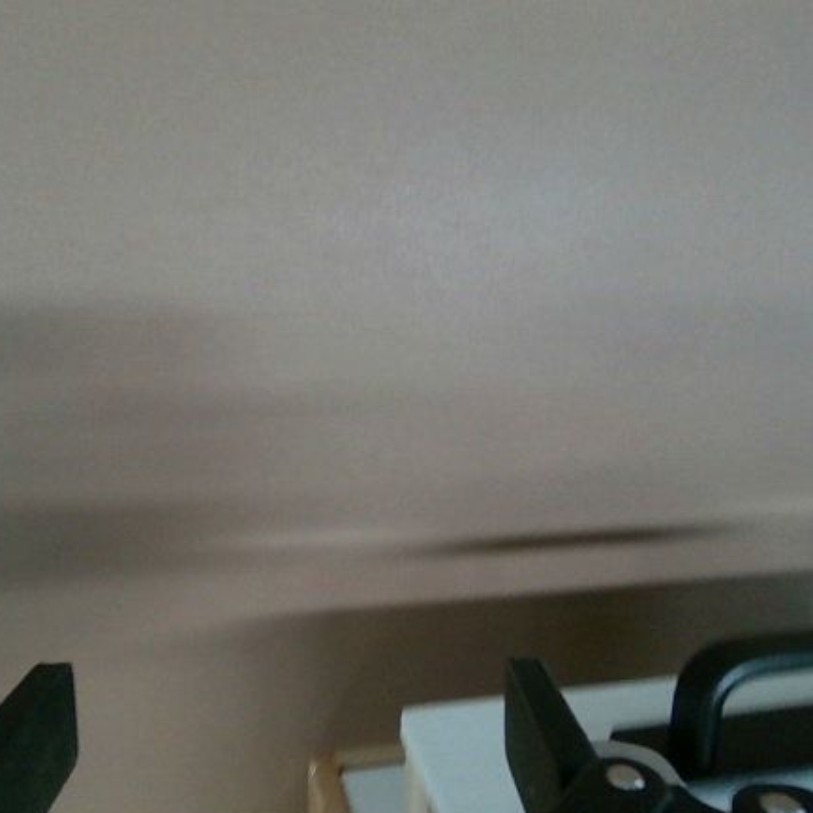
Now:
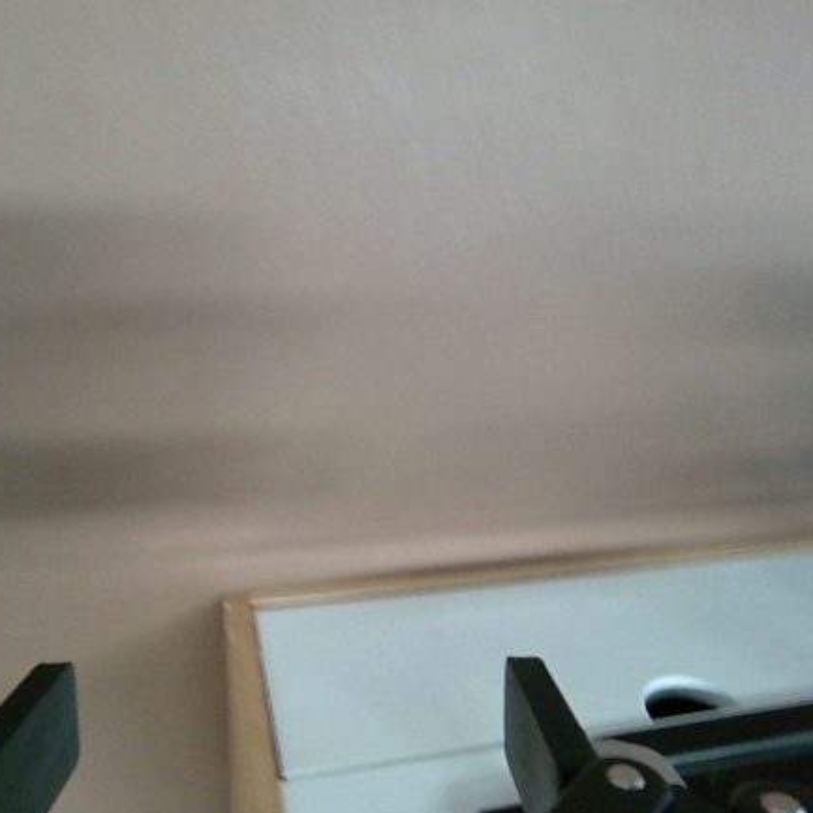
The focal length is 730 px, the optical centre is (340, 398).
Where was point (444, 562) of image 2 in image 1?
hidden
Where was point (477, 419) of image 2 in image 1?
[543, 583]
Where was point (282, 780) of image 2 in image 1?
out of view
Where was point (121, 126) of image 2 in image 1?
[228, 340]
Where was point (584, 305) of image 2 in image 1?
[637, 474]
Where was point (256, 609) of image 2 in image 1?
[343, 770]
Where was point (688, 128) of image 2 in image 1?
[720, 317]
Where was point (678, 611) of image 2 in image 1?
hidden
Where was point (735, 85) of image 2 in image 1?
[759, 279]
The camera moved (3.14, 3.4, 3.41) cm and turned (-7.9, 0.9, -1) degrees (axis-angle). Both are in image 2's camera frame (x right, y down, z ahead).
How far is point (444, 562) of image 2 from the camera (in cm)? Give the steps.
In image 1: hidden, so can't triangulate
Estimated depth ≈ 37.1 cm
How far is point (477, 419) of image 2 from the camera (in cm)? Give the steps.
In image 1: (543, 583)
Lens distortion: small
With the camera's turn undone = (543, 583) rotated by (7.9, -0.9, 1) degrees = (523, 482)
Parallax in y = 482 - 419 = 63 px
Pixels from centre = 482 - 398 = 84 px
Depth = (focal length · move down - pixels from centre · move ahead) / parallax = (730 · 3.4 - 84 · 3.41) / 63 = (2482 - 286.44) / 63 = 2195.56 / 63 = 34.9 cm
